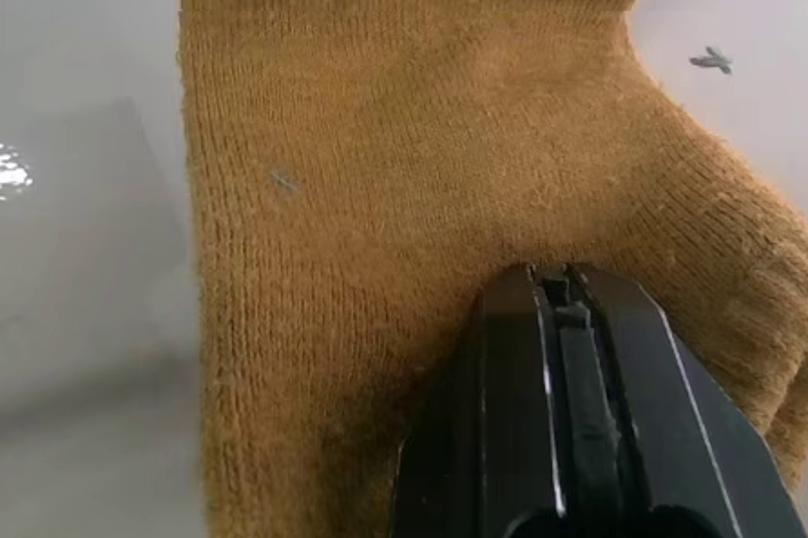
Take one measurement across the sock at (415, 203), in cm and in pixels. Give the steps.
Real span ≈ 7.3 cm
Opposite edges: (196, 217), (762, 183)
Span in pixels = √((762 − 196)² + (217 − 183)²) = 567 px
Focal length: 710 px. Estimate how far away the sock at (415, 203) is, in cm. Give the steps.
Depth = focal length × real span ÷ span in pixels = 710 × 7.3 ÷ 567 = 9.1 cm
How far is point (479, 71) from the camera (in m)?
0.106
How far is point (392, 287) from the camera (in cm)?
8.8
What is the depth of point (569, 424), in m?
0.064
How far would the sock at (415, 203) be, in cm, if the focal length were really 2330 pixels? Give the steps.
Depth = focal length × real span ÷ span in pixels = 2330 × 7.3 ÷ 567 = 30.0 cm
